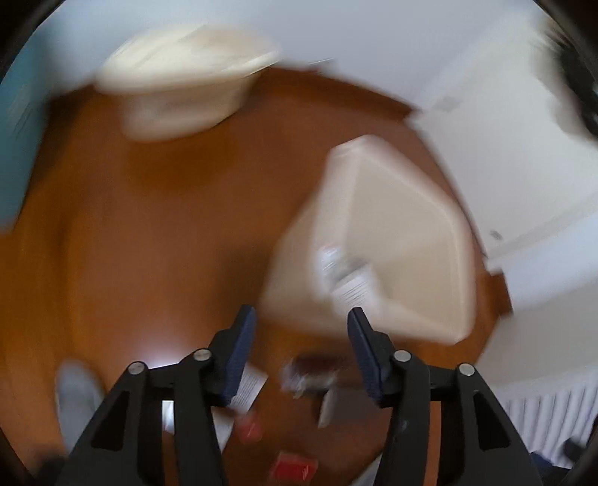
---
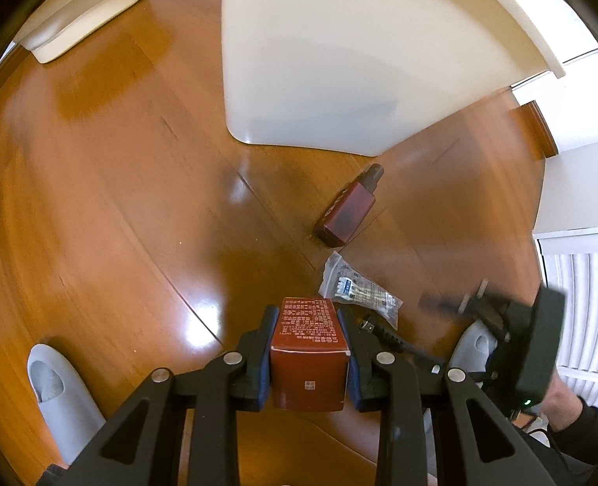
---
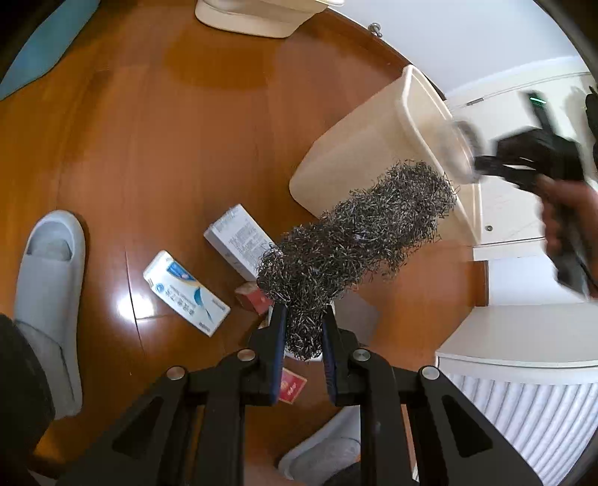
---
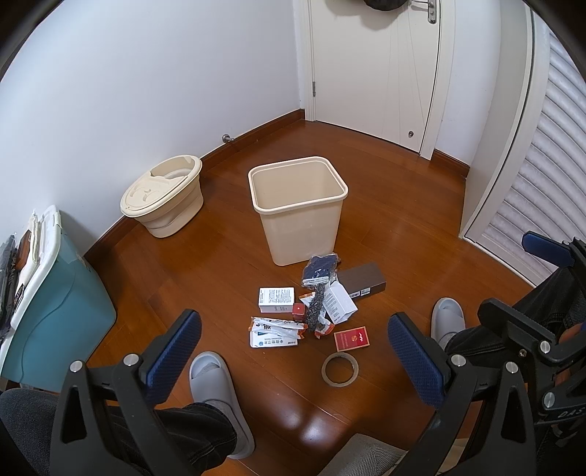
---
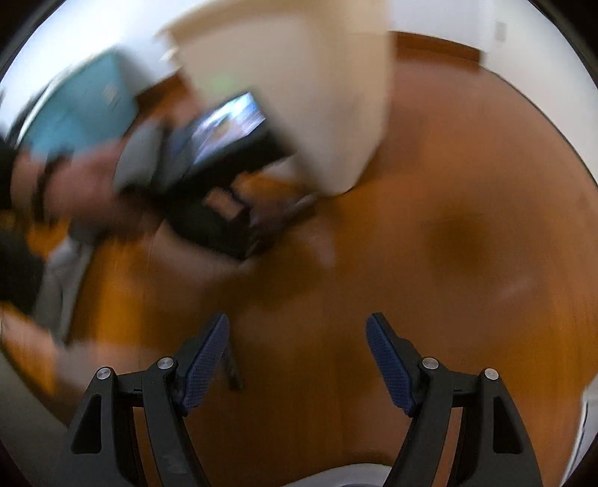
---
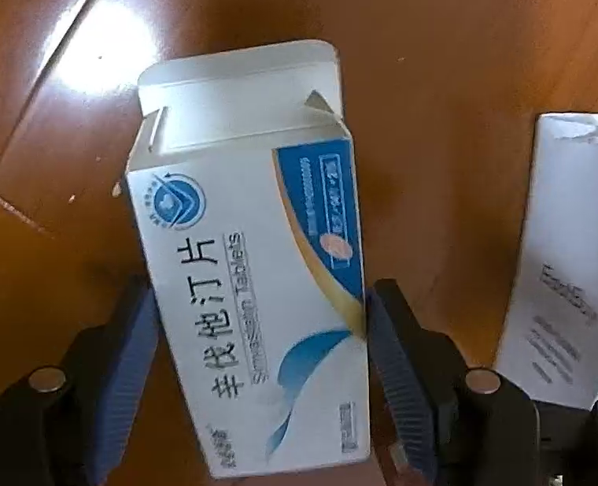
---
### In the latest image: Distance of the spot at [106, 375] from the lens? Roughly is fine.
The estimated depth of the spot at [106, 375] from the camera is 8 cm.

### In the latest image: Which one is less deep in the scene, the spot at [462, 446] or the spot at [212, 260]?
In the depth comparison of the spot at [462, 446] and the spot at [212, 260], the closer one is the spot at [462, 446].

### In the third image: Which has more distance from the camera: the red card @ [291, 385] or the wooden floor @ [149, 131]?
From the camera's viewpoint, the farther of the wooden floor @ [149, 131] and the red card @ [291, 385] is the red card.

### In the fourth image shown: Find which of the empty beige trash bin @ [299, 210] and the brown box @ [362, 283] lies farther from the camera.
From the camera's viewpoint, the farther of the empty beige trash bin @ [299, 210] and the brown box @ [362, 283] is the brown box.

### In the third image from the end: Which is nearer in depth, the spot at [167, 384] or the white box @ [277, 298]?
Checking the spot at [167, 384] against the white box @ [277, 298], the one with less depth is the spot at [167, 384].

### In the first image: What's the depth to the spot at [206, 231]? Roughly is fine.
The spot at [206, 231] lies at roughly 39 cm from the camera.

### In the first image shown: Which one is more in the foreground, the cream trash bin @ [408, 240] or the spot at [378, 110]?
Between the spot at [378, 110] and the cream trash bin @ [408, 240], the nearer to the camera turns out to be the cream trash bin @ [408, 240].

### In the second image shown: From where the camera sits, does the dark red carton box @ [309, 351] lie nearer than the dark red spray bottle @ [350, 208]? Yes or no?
yes

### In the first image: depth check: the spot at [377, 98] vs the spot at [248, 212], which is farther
Comparing the spot at [248, 212] and the spot at [377, 98], the more distant object is the spot at [377, 98].

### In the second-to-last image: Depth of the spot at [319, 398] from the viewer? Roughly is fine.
The spot at [319, 398] sits 16 cm from the camera.

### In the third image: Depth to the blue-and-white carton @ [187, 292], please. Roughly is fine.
The blue-and-white carton @ [187, 292] has a depth from the camera of 28 cm.

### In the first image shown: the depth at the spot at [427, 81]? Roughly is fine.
The spot at [427, 81] lies at roughly 78 cm from the camera.

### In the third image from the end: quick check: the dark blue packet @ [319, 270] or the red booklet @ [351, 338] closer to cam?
From the camera's viewpoint, the closer of the dark blue packet @ [319, 270] and the red booklet @ [351, 338] is the red booklet.

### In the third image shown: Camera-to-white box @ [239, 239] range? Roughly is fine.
The z-distance from the camera to the white box @ [239, 239] is 29 cm.

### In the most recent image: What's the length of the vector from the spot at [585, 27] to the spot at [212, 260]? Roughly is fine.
The spot at [585, 27] and the spot at [212, 260] sit about 12 cm from each other.

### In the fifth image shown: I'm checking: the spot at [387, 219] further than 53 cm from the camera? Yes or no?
no

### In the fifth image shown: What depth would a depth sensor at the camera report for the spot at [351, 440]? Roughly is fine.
The spot at [351, 440] lies at roughly 14 cm from the camera.

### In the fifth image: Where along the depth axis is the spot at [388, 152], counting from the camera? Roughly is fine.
Relative to the camera, the spot at [388, 152] sits at a depth of 25 cm.

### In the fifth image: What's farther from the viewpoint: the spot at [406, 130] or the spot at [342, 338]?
Of the spot at [406, 130] and the spot at [342, 338], the one sitting further away is the spot at [406, 130].

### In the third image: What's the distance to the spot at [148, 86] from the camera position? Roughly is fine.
From the lens, the spot at [148, 86] is about 26 cm away.

